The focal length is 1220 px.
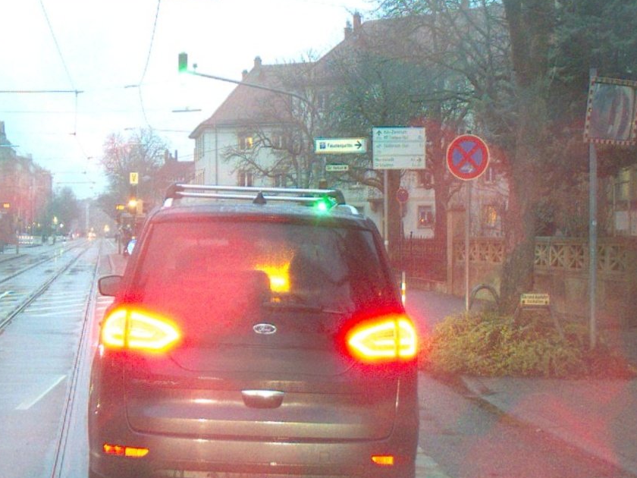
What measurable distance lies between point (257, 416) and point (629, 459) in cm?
415

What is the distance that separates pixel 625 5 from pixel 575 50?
3.60 feet

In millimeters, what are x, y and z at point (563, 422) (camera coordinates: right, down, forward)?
(2185, 1568, 11182)

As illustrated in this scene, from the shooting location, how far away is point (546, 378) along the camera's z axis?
13.9 metres

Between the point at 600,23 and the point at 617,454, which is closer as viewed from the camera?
the point at 617,454

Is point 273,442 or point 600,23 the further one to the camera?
point 600,23

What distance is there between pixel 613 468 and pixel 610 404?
3.06 meters

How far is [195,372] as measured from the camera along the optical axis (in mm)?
6125

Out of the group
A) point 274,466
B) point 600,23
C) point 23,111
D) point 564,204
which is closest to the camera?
point 274,466

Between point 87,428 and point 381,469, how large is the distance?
1480mm

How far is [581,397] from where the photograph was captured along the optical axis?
1264cm

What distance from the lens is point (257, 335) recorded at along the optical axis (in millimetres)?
6113

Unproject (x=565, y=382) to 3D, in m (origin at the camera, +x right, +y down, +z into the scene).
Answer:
(2.69, 1.50, 13.67)

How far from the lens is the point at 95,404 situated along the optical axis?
6.03 meters

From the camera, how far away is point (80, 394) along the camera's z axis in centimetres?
603

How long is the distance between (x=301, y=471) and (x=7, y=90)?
41942 millimetres

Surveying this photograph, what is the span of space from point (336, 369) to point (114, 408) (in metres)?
1.13

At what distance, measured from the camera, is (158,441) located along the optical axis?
6084 mm

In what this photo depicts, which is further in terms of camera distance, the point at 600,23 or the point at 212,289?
the point at 600,23

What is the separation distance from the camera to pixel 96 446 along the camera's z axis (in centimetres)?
604

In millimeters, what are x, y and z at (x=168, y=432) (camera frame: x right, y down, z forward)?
(-745, 913, 6043)

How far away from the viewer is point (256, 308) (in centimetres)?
617

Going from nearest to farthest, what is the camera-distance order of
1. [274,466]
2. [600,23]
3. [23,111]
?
[274,466]
[600,23]
[23,111]
